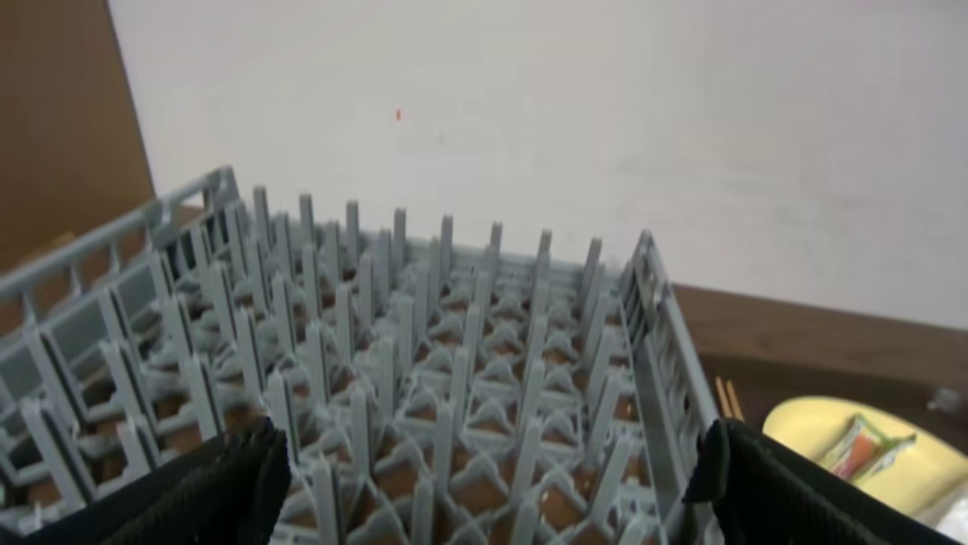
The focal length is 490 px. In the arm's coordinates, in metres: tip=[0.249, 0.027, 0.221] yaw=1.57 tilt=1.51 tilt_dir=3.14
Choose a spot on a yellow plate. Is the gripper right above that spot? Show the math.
Yellow plate: pixel (808, 421)
Going straight down, the gripper lands: below the image
Gap right in the image ≈ 0.307 m
Gap up in the image ≈ 0.244 m
Image right, in the arm's axes = (cos(yaw), sin(yaw)) = (cos(1.57), sin(1.57)) = (0.001, 1.000)
Image up, in the arm's axes = (-sin(yaw), cos(yaw)) = (-1.000, 0.001)
Move = gap right × image right + gap up × image up = 0.307 × (0.001, 1.000) + 0.244 × (-1.000, 0.001) = (-0.244, 0.307) m
New position = tip + move = (0.249, 0.027) + (-0.244, 0.307) = (0.005, 0.334) m
Length of the move = √((-0.244)² + 0.307²) = 0.392 m
Lined up (within 0.02 m)? 0.392 ≥ 0.02, so no
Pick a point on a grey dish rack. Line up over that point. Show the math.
Grey dish rack: pixel (183, 335)
Going straight down, the gripper lands: below the image
Gap right in the image ≈ -0.217 m
Gap up in the image ≈ 0.238 m
Image right, in the arm's axes = (cos(yaw), sin(yaw)) = (cos(1.57), sin(1.57)) = (0.001, 1.000)
Image up, in the arm's axes = (-sin(yaw), cos(yaw)) = (-1.000, 0.001)
Move = gap right × image right + gap up × image up = -0.217 × (0.001, 1.000) + 0.238 × (-1.000, 0.001) = (-0.238, -0.217) m
New position = tip + move = (0.249, 0.027) + (-0.238, -0.217) = (0.011, -0.190) m
Length of the move = √((-0.238)² + (-0.217)²) = 0.322 m
Lined up to begin with (within 0.02 m)? 0.322 ≥ 0.02, so no
